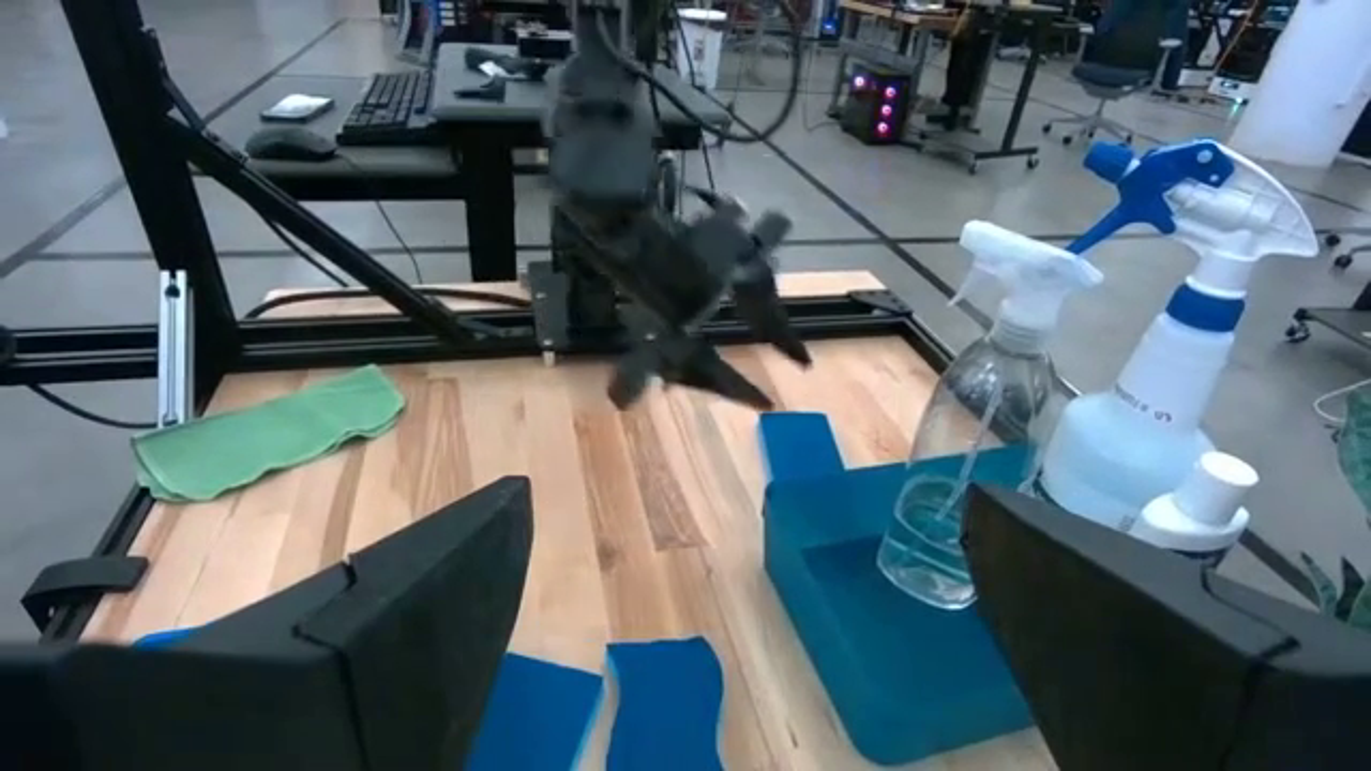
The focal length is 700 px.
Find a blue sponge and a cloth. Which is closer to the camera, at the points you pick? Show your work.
Blue sponge: pixel (665, 739), depth ~ 38.8 cm
Cloth: pixel (206, 457), depth ~ 56.6 cm
Compare the depths: 38.8 < 56.6
Closer: blue sponge
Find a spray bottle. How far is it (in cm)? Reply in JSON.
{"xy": [1130, 442], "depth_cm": 39.7}
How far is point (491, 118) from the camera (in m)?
1.05
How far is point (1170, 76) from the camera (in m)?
5.31
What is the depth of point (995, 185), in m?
4.45
